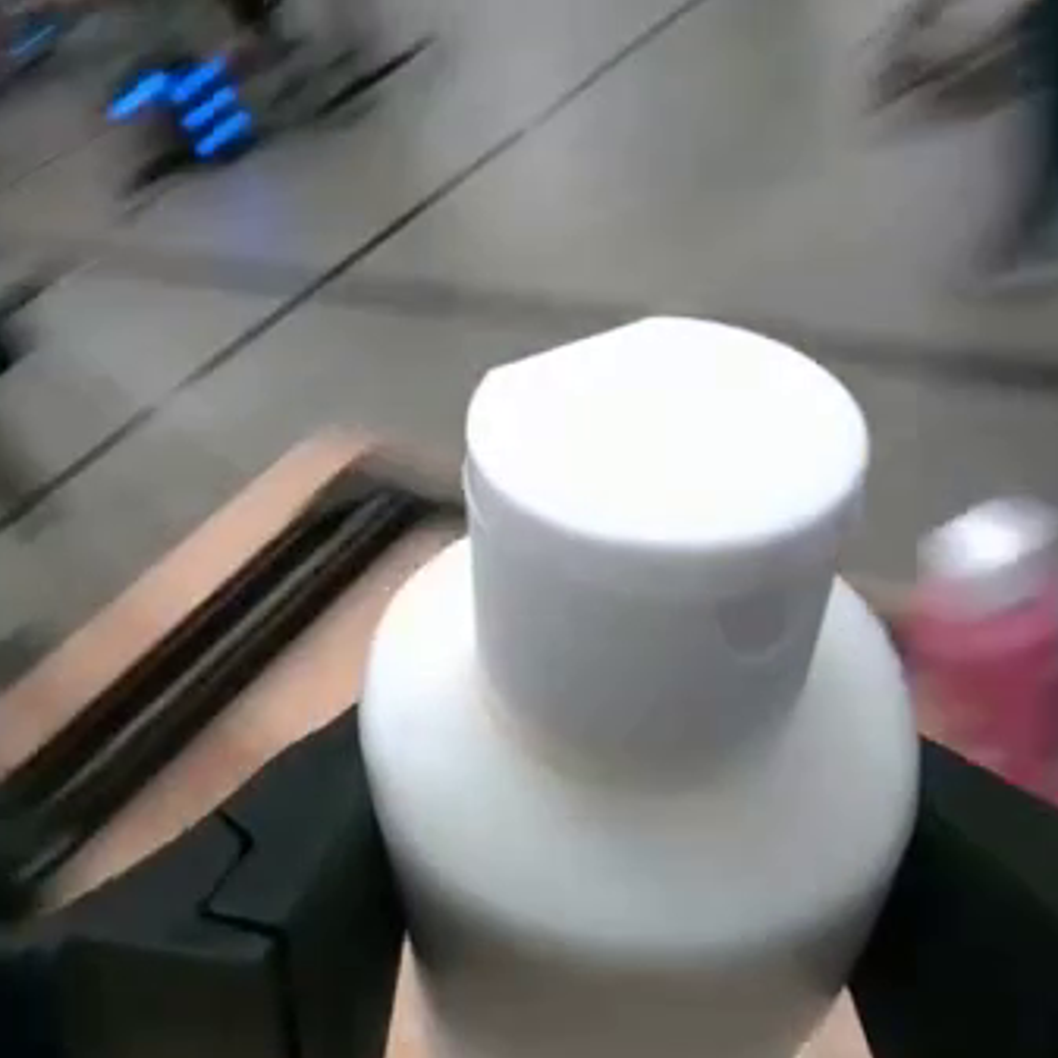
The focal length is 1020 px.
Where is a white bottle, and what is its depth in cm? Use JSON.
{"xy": [645, 751], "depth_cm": 7.3}
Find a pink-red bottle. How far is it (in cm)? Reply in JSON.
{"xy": [993, 620], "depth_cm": 32.5}
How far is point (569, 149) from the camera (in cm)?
356.2
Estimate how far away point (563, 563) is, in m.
0.064
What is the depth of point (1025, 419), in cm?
190.2
